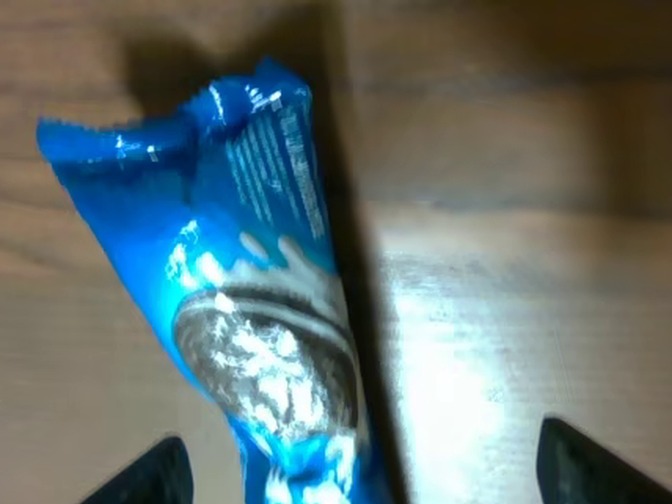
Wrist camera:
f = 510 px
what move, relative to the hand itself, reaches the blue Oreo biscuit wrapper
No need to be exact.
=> 0.03 m to the left; 0.05 m up; 0.03 m forward
